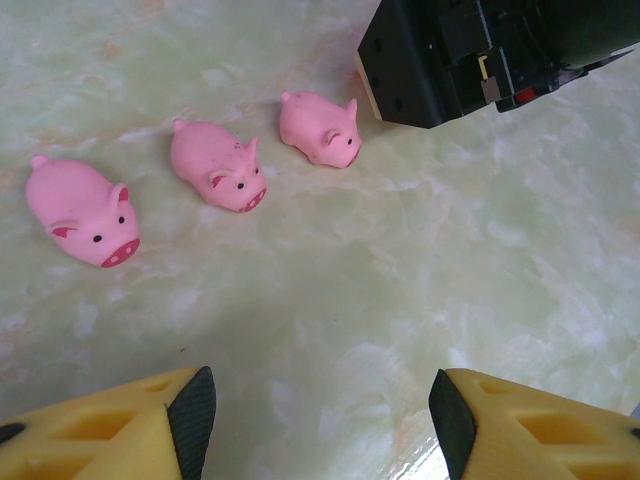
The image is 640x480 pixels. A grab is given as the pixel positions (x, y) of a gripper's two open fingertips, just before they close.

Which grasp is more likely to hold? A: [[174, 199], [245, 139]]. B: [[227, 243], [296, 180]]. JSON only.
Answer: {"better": "A", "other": "slips"}

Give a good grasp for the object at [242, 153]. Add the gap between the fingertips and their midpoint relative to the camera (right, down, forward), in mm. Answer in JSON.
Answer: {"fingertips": [[185, 214], [244, 139]], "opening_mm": 52, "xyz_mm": [-50, -32, 190]}

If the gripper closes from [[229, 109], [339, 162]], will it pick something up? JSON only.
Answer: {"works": false, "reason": "finger_hits_object"}

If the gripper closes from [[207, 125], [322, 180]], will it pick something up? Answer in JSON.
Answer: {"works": false, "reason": "slips"}

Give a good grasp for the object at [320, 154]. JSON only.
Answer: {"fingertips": [[259, 113], [368, 164]]}

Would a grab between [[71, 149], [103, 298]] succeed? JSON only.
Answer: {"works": true}

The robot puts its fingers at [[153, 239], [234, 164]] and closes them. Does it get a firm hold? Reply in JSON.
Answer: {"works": false, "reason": "finger_hits_object"}

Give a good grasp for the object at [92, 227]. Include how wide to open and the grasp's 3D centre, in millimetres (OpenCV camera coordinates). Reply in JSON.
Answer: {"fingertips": [[30, 263], [136, 180]], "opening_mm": 54, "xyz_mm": [-99, -9, 166]}

